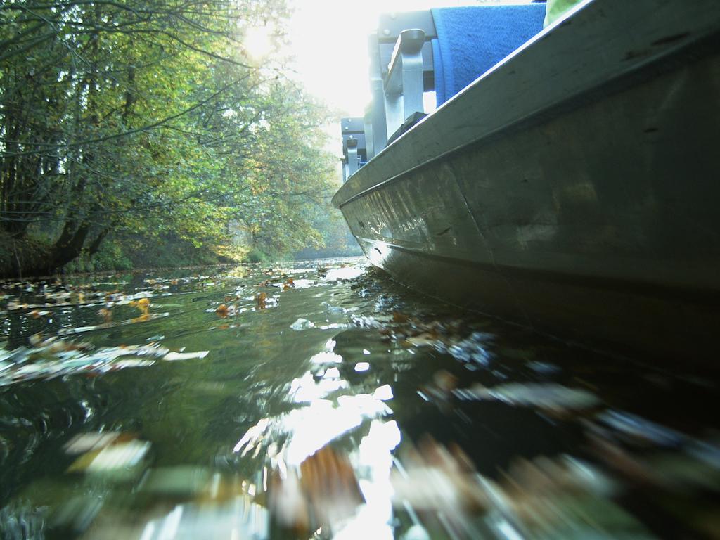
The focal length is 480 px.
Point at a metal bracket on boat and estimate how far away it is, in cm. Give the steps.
Pixel: (405, 80)
Edges: (394, 132), (413, 28)
Apparent span = sqrt((413 - 394)^2 + (132 - 28)^2) = 106 px
True span ≈ 38.1 cm
Depth = focal length * true span / apparent span = 480 * 38.1 / 106 = 172.5 cm
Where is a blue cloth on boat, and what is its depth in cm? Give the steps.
Pixel: (477, 41)
Edges: (434, 68), (543, 3)
Apparent span = sqrt((543 - 434)^2 + (68 - 3)^2) = 127 px
True span ≈ 49.9 cm
Depth = focal length * true span / apparent span = 480 * 49.9 / 127 = 188.6 cm
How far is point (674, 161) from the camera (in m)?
0.651
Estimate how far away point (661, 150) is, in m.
0.657
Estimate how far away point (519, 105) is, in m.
0.769
